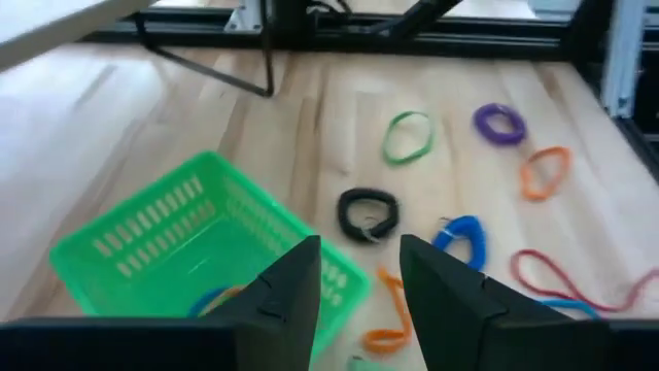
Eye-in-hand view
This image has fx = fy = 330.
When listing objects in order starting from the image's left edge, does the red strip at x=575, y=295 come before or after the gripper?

after

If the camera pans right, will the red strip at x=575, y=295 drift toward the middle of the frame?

yes

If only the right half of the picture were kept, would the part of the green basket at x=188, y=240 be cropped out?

yes

